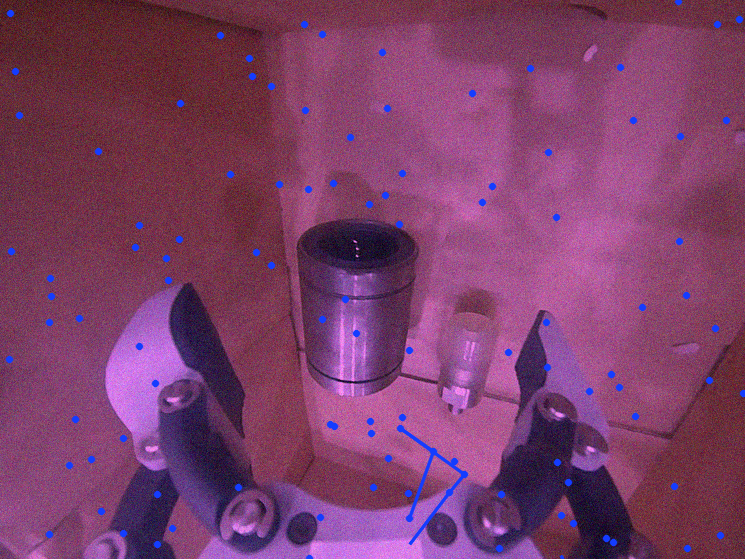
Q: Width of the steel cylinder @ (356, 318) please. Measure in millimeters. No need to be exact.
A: 45 mm.
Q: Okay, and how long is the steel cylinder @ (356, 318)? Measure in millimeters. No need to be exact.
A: 78 mm.
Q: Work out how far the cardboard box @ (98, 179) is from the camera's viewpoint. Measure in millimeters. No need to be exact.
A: 97 mm.
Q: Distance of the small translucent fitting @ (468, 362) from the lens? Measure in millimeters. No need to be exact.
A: 165 mm.
